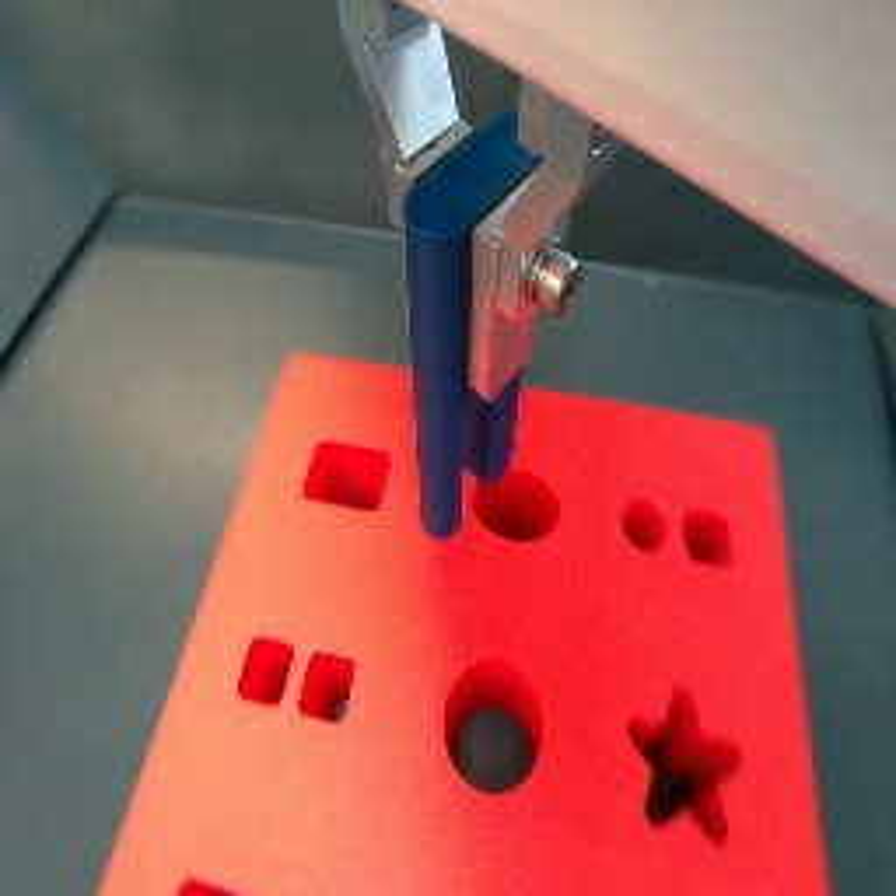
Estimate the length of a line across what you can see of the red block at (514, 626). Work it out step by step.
Physical span: about 23.2 cm
Endpoints: (194, 626), (792, 626)
Span in the image = 792 - 194 = 598 px
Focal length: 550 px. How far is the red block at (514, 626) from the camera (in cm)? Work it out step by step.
Distance = focal length * physical span / span in the image = 550 * 23.2 / 598 = 21.3 cm
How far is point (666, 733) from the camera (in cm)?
21.7
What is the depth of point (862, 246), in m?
0.06
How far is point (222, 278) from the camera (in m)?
0.38
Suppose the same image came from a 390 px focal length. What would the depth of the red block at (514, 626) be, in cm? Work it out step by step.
Distance = focal length * physical span / span in the image = 390 * 23.2 / 598 = 15.1 cm
